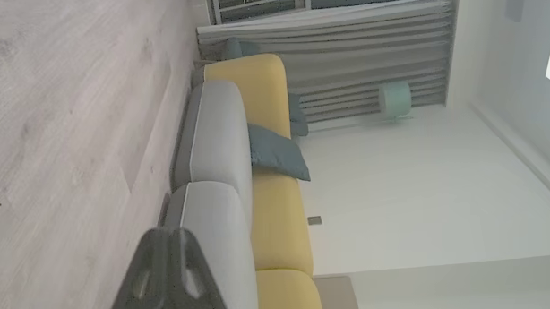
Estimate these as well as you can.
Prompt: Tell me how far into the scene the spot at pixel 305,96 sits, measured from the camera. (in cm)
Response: Roughly 458.7 cm.

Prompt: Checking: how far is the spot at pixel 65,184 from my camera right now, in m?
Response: 1.020 m or so.

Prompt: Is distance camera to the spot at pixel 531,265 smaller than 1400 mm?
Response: no

